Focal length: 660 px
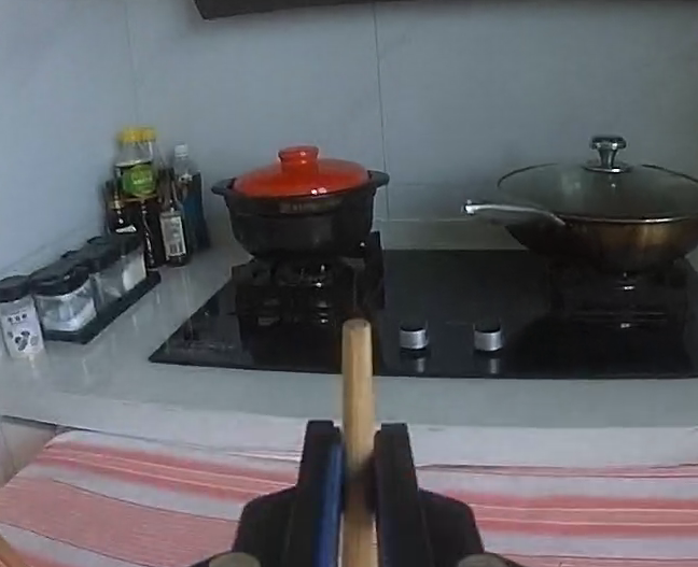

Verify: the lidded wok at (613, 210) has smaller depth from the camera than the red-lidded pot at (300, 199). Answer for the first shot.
Yes.
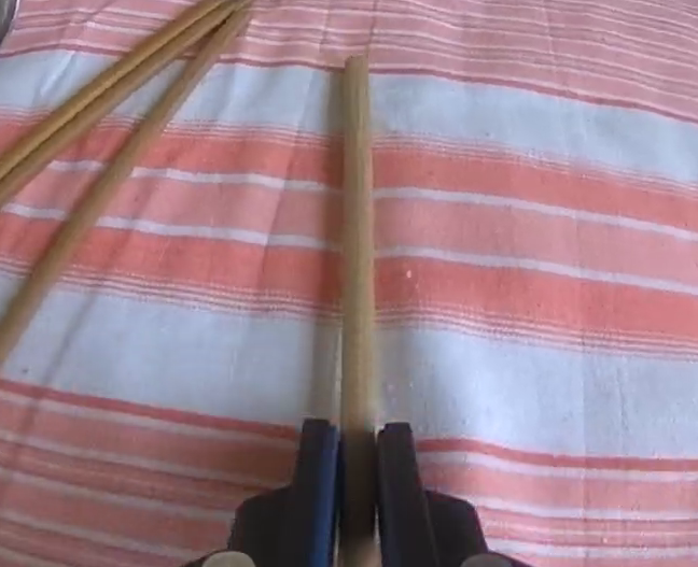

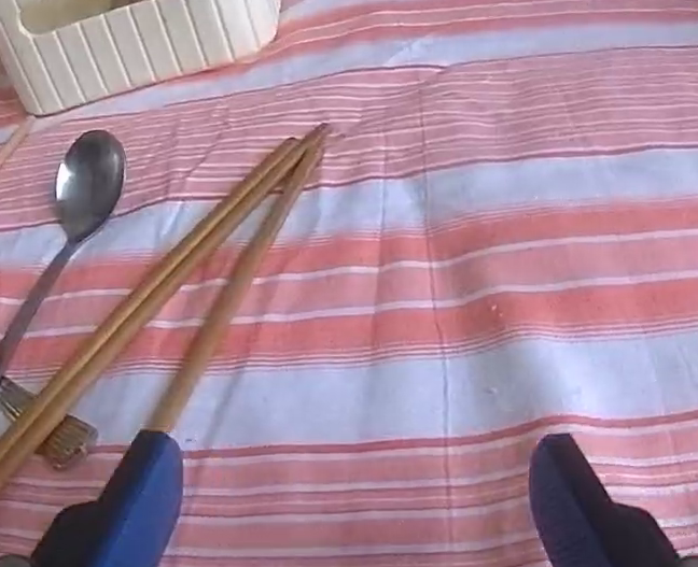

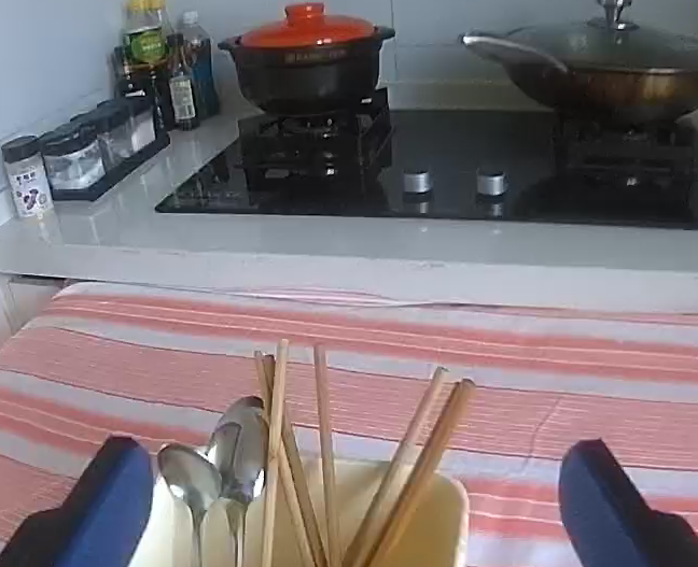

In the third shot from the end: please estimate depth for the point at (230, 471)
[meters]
0.13 meters.
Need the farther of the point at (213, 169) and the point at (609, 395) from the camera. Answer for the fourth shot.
The point at (213, 169).
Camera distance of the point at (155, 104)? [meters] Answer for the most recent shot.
1.09 meters.
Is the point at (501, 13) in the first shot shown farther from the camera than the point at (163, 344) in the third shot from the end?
Yes.
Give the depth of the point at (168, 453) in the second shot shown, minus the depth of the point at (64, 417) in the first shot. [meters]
-0.64 meters.
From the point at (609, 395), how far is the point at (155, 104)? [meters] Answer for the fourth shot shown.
0.89 meters.
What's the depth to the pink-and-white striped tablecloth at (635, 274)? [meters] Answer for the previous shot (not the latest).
0.18 meters.
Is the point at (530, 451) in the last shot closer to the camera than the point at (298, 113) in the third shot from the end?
No.
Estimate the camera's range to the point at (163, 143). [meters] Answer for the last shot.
1.09 meters.
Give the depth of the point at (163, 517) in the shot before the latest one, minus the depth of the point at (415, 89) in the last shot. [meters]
-1.07 meters.
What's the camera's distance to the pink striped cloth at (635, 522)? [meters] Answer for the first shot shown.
0.55 meters.
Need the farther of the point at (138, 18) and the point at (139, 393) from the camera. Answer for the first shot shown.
The point at (138, 18).
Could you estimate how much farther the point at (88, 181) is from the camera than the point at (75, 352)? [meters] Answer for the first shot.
0.22 meters.
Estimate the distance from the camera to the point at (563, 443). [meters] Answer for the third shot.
0.11 meters.
